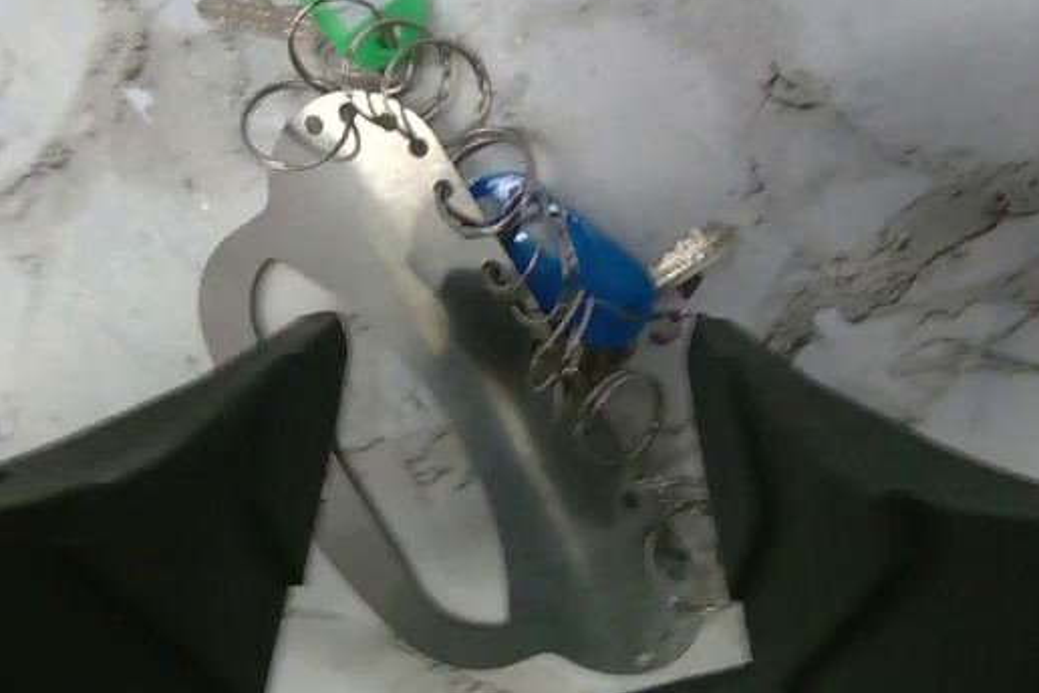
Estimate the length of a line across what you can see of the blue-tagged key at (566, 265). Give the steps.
Real size ≈ 3.5 cm
Edges: (517, 227), (642, 326)
Apparent size = √((642 − 517)² + (326 − 227)²) = 159 px
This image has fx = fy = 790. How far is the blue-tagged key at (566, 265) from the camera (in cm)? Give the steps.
Distance = focal length × real size / apparent size = 790 × 3.5 / 159 = 17.4 cm
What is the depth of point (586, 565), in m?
0.187
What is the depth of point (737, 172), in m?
0.169
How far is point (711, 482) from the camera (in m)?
0.130
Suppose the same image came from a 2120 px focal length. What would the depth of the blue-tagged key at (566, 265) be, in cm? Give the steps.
Distance = focal length × real size / apparent size = 2120 × 3.5 / 159 = 46.7 cm
